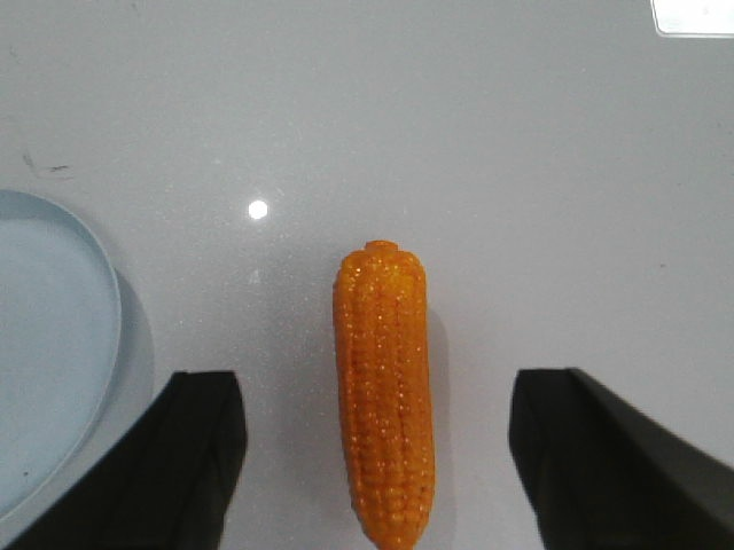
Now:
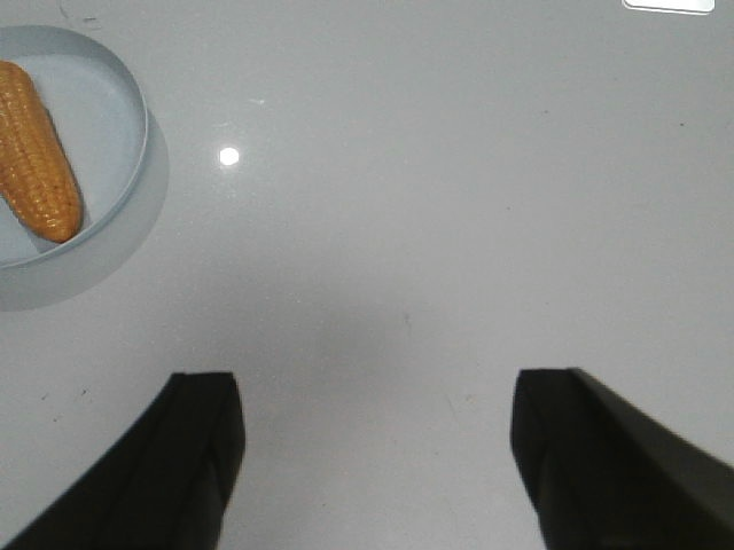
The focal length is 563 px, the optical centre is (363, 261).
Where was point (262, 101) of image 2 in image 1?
[275, 266]
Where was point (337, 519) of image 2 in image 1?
out of view
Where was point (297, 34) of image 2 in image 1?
[318, 172]
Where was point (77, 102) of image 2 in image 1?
[40, 282]
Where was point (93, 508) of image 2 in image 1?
on the gripper
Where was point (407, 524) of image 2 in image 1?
out of view
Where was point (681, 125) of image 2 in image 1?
out of view
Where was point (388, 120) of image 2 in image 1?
[442, 285]
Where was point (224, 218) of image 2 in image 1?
hidden
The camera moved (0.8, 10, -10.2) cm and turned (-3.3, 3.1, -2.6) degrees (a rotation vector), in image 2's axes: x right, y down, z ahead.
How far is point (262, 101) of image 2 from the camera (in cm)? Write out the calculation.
Match in image 1: (275, 266)
Lens distortion: small
Corrected for the turn = (275, 266) rotated by (3.3, -3.1, 2.6) degrees = (244, 229)
Parallax in y = 229 - 101 = 128 px
Pixels from centre = 229 - 261 = -32 px
Depth = (focal length * move down - pixels from centre * move ahead) / parallax = (563 * 10 - (-32) * (-10.2)) / 128 = (5630 - 326.4) / 128 = 5303.6 / 128 = 41.4 cm
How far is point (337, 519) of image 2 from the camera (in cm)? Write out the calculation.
Match in image 1: out of view, so can't triangulate
Estimated depth ≈ 32.1 cm
